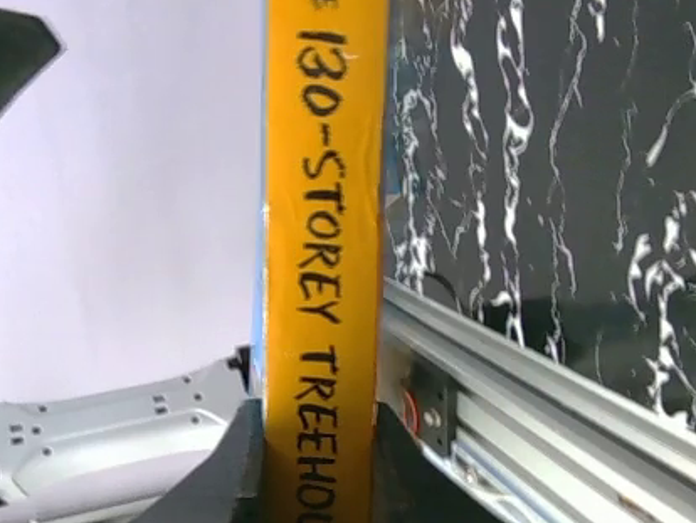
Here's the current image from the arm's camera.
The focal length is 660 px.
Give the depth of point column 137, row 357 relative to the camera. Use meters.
0.815 m

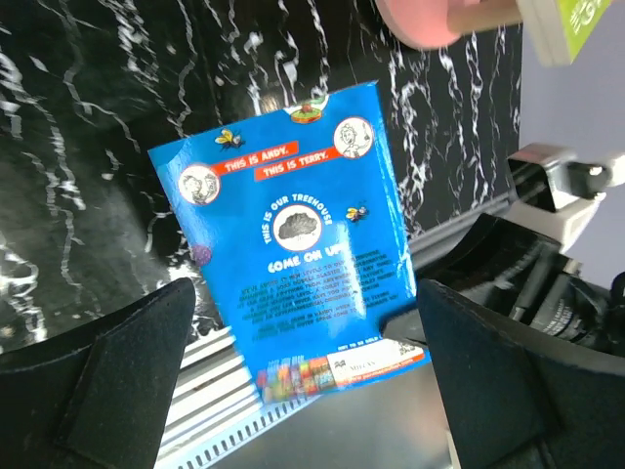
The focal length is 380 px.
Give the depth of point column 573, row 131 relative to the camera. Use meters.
0.597 m

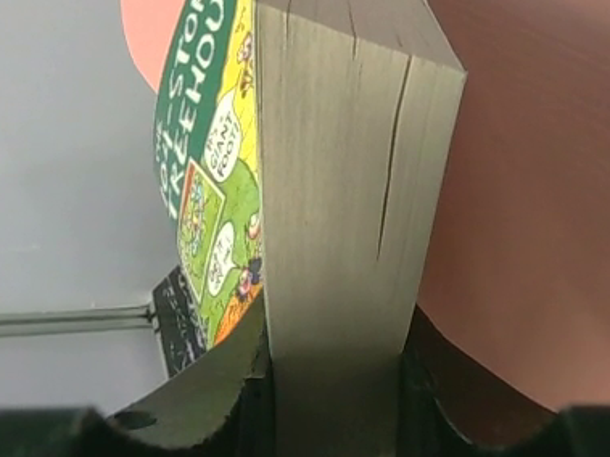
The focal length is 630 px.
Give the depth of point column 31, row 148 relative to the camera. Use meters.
0.675 m

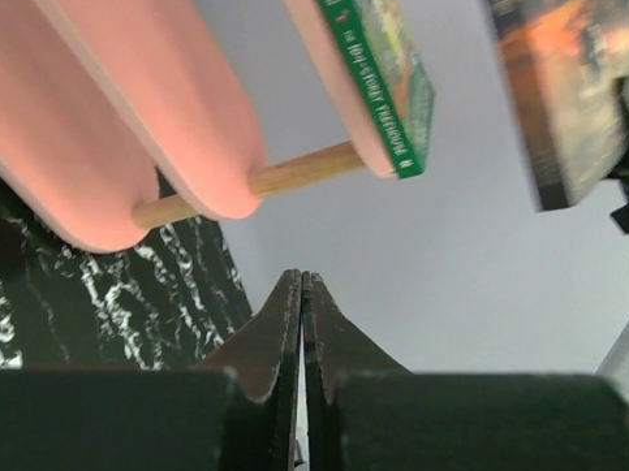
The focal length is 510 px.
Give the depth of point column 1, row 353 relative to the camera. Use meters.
0.460 m

